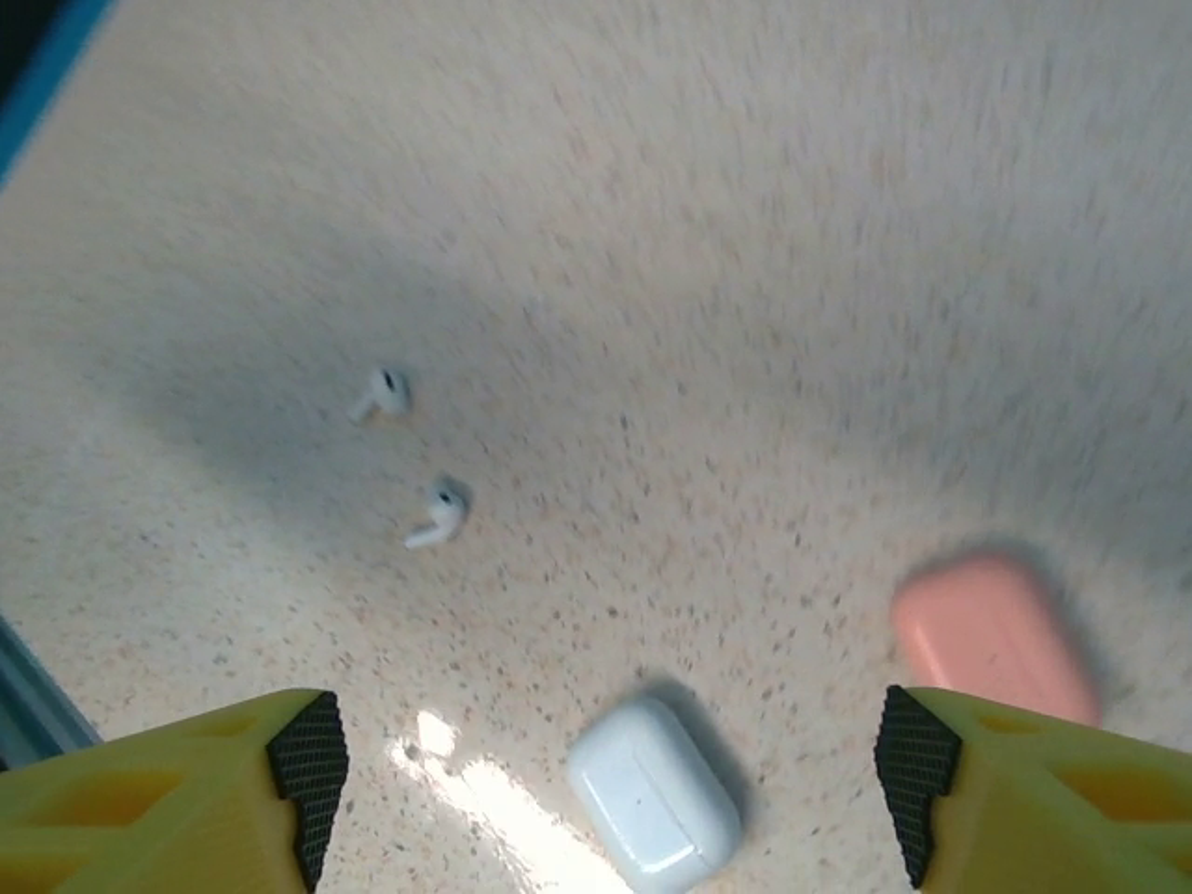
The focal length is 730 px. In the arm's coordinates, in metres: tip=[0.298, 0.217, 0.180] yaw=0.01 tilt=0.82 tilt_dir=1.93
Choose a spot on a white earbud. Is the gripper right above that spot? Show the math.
White earbud: pixel (449, 503)
Spot straight below the gripper: (784, 691)
Gap right in the picture ≈ -0.127 m
Gap up in the picture ≈ 0.073 m
Picture right, in the arm's axes = (cos(yaw), sin(yaw)) = (cos(0.01), sin(0.01)) = (1.000, 0.010)
Picture up, in the arm's axes = (-sin(yaw), cos(yaw)) = (-0.010, 1.000)
Move = gap right * picture right + gap up * picture up = -0.127 * (1.000, 0.010) + 0.073 * (-0.010, 1.000) = (-0.128, 0.072) m
Goal = tip + move = (0.298, 0.217) + (-0.128, 0.072) = (0.170, 0.289) m
Distance to move = sqrt((-0.128)^2 + 0.072^2) = 0.147 m
Lined up (within 0.02 m)? 0.147 >= 0.02, so no
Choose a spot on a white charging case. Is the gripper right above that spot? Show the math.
White charging case: pixel (663, 818)
Spot straight below the gripper: (784, 691)
Gap right in the picture ≈ -0.038 m
Gap up in the picture ≈ -0.039 m
Picture right, in the arm's axes = (cos(yaw), sin(yaw)) = (cos(0.01), sin(0.01)) = (1.000, 0.010)
Picture up, in the arm's axes = (-sin(yaw), cos(yaw)) = (-0.010, 1.000)
Move = gap right * picture right + gap up * picture up = -0.038 * (1.000, 0.010) + (-0.039) * (-0.010, 1.000) = (-0.038, -0.039) m
Goal = tip + move = (0.298, 0.217) + (-0.038, -0.039) = (0.260, 0.178) m
Distance to move = sqrt((-0.038)^2 + (-0.039)^2) = 0.054 m
Lined up (within 0.02 m)? 0.054 >= 0.02, so no
